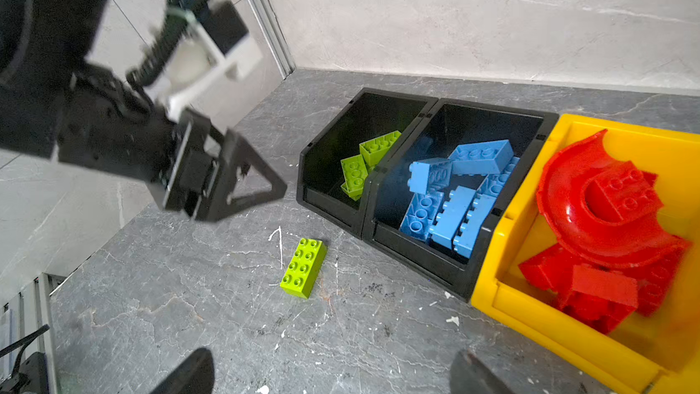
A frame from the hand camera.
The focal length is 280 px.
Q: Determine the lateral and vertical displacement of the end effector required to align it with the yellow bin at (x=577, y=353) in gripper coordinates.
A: 6.7 inches to the right; 3.3 inches down
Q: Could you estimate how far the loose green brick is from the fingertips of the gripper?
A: 9.5 inches
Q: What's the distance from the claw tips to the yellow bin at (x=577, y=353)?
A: 7.9 inches
